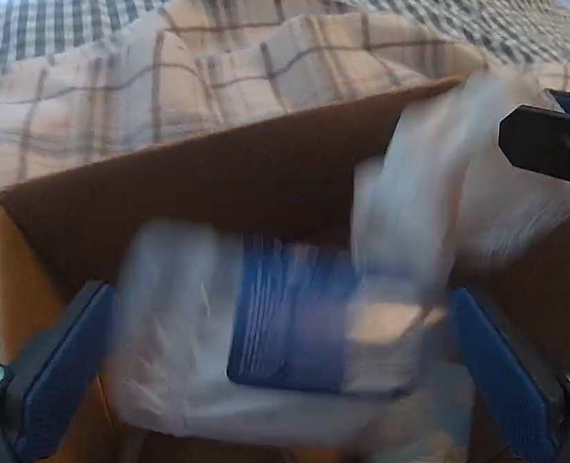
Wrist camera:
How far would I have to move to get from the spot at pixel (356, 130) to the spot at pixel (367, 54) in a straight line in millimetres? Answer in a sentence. The vector from the spot at pixel (356, 130) to the spot at pixel (367, 54) has a length of 174 mm.
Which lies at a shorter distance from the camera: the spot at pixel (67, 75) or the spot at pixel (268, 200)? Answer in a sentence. For the spot at pixel (67, 75) versus the spot at pixel (268, 200), closer to the camera is the spot at pixel (268, 200).
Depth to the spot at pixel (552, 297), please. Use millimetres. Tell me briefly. The depth of the spot at pixel (552, 297) is 175 mm.
